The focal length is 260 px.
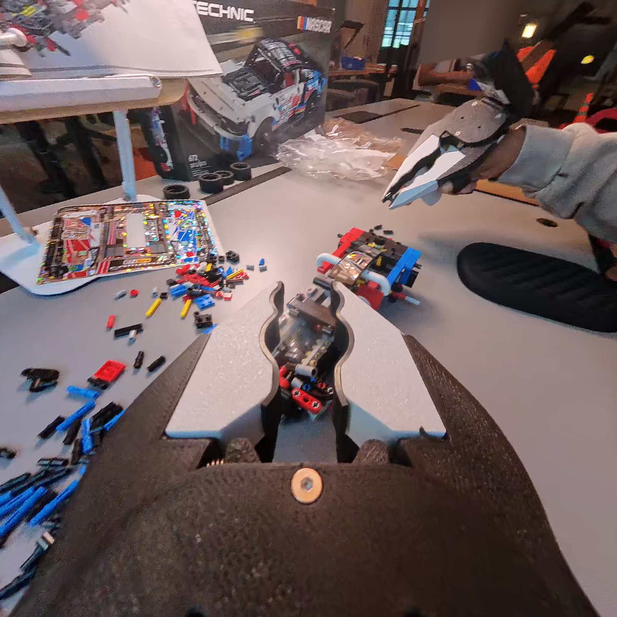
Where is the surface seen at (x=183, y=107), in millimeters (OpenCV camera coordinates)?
(-212, -339, 438)

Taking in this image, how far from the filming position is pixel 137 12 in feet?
0.928

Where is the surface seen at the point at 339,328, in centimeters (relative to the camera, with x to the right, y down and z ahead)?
(1.2, 0.8, 10.5)

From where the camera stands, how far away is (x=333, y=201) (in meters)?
0.497

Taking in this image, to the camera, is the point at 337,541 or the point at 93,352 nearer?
the point at 337,541

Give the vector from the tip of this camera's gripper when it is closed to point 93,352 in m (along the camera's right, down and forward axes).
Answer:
(-0.192, 0.054, 0.078)

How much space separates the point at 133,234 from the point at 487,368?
0.449m

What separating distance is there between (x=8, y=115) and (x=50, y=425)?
10.10 inches

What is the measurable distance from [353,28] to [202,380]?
4.001 metres

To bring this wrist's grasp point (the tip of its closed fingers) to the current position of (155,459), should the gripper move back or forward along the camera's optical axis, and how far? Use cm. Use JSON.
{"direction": "back", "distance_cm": 9.5}

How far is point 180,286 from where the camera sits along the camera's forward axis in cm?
29.1

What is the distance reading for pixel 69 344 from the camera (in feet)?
0.769

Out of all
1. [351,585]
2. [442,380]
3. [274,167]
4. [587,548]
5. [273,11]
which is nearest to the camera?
[351,585]

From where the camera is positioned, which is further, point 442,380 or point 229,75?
point 229,75

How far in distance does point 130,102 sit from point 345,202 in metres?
0.339

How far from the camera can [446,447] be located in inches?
2.38

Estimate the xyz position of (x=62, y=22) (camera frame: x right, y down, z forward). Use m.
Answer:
(-0.219, -0.254, 0.230)

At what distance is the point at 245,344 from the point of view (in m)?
0.090

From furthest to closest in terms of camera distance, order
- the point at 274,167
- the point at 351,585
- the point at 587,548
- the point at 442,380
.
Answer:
1. the point at 274,167
2. the point at 587,548
3. the point at 442,380
4. the point at 351,585

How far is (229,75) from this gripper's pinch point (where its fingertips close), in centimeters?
52.1

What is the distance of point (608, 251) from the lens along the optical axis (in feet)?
1.371

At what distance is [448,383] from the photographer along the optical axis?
7.7 centimetres

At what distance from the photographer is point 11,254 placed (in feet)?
1.014

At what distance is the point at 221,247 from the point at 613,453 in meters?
0.437

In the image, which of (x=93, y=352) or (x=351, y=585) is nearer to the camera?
(x=351, y=585)

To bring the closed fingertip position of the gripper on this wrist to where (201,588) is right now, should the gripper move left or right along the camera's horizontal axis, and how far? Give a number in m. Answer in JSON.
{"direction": "left", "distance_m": 0.016}

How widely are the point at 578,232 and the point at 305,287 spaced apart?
532 millimetres
